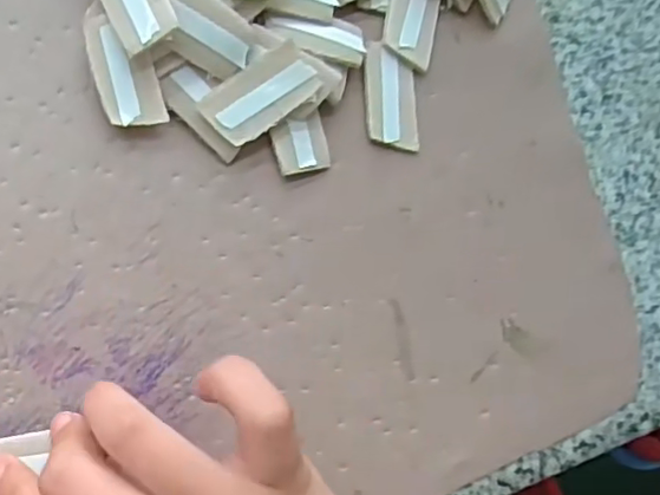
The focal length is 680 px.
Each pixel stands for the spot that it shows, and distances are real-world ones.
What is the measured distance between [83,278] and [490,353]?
0.170 m

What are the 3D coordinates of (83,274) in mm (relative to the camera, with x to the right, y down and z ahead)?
(-93, 10, 244)

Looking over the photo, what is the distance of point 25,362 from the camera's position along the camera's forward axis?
0.755ft

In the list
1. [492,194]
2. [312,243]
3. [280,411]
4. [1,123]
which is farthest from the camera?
[492,194]

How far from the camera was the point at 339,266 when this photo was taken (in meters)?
0.284

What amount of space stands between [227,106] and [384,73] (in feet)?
0.233

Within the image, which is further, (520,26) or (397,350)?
(520,26)

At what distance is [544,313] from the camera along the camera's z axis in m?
0.312

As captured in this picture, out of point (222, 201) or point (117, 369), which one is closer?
point (117, 369)

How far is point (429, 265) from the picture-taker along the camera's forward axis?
299mm

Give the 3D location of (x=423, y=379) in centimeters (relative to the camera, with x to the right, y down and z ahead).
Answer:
(3.5, 5.5, 29.1)

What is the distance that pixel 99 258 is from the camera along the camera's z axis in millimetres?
247

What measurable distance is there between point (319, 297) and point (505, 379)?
8.6cm

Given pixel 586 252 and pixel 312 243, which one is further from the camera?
pixel 586 252

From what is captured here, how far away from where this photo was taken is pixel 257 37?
0.871 ft

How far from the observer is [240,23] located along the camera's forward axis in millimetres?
261

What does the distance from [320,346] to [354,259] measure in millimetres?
38

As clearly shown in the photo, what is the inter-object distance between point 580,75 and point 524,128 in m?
0.036

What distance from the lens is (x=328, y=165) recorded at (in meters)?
0.286

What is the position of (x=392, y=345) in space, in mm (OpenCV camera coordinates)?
(23, 40, 288)

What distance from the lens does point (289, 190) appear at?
0.280 metres

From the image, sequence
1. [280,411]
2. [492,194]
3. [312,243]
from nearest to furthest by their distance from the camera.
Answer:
[280,411] < [312,243] < [492,194]

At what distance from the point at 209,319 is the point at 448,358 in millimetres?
101
